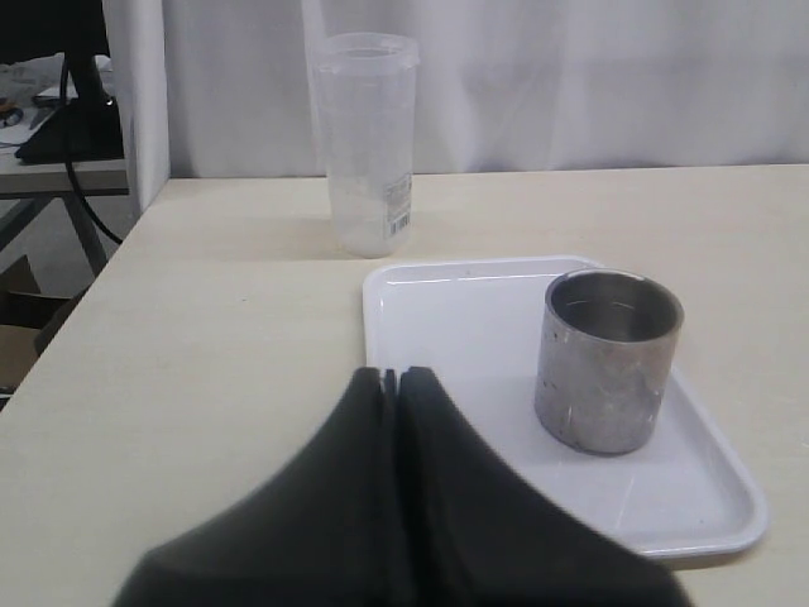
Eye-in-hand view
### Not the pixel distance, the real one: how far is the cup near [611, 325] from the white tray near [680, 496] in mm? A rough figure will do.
~98 mm

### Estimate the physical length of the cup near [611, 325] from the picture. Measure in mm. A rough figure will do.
~103 mm

